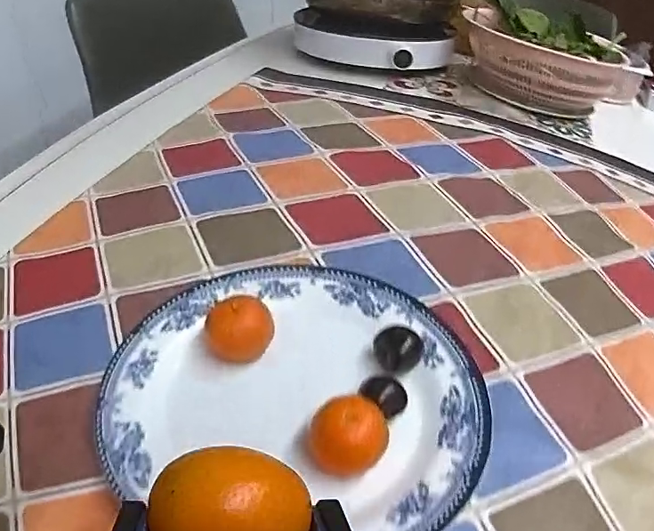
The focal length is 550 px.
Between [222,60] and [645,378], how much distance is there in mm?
720

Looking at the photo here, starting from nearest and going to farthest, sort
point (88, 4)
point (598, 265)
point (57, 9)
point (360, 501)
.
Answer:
point (360, 501)
point (598, 265)
point (88, 4)
point (57, 9)

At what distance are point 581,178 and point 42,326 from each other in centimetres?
55.6

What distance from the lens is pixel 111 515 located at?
0.782 ft

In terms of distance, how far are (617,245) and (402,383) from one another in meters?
0.294

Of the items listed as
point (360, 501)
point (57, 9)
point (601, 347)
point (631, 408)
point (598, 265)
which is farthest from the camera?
point (57, 9)

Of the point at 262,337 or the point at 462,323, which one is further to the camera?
the point at 462,323

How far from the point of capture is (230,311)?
0.313 meters

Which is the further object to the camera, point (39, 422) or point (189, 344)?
point (189, 344)

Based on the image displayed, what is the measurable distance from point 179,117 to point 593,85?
20.92 inches

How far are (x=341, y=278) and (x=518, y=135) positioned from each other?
0.392 metres

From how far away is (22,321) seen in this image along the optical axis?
1.129 feet

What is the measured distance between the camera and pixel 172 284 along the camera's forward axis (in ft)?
1.249

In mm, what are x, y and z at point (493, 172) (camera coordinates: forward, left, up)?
(550, -174, 101)

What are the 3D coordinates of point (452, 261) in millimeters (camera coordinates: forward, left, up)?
(421, -98, 6)

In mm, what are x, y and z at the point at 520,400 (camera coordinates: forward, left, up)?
(318, -122, -78)

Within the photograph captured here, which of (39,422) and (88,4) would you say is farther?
(88,4)

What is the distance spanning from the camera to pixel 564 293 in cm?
40.4

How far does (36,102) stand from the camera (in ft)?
3.511

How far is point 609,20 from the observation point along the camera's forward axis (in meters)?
1.124

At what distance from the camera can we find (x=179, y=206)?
46.3 centimetres

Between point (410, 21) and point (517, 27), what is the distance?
0.599ft

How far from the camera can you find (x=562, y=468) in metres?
0.280
